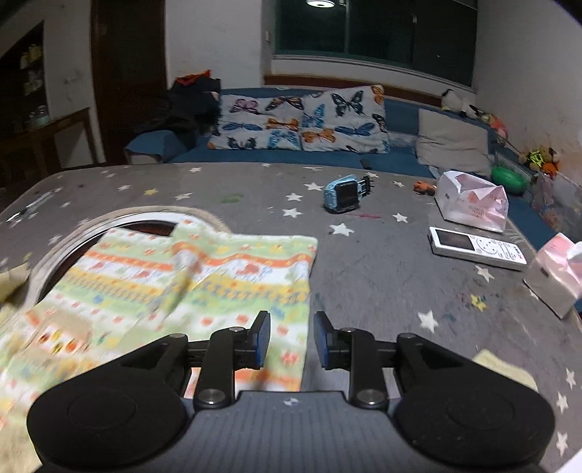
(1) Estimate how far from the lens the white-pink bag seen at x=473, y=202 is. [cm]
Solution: About 35 centimeters.
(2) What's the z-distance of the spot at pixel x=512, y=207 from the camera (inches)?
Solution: About 45 inches.
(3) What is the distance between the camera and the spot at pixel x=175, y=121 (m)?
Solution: About 1.36 meters.
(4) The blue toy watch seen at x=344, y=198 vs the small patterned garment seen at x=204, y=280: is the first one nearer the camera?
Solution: No.
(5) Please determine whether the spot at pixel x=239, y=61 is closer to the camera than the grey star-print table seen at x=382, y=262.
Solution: No.
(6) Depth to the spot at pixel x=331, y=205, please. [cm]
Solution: About 37 centimeters.
